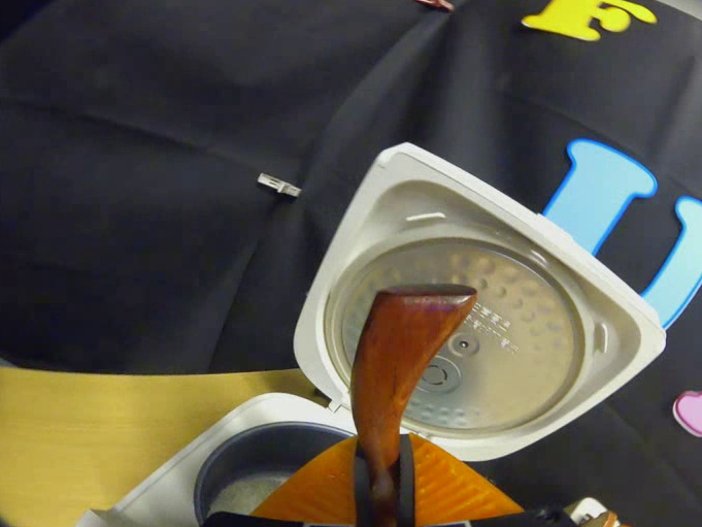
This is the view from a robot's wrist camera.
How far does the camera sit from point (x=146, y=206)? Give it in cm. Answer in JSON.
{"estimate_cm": 73.8}
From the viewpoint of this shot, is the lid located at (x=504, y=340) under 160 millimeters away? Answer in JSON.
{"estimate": false}
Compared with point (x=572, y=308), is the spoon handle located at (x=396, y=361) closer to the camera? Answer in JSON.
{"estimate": true}
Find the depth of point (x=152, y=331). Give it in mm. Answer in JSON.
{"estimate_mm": 873}
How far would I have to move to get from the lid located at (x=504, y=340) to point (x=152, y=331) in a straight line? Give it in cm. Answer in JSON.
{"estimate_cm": 100.1}
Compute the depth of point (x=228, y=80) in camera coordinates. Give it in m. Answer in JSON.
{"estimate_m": 0.715}
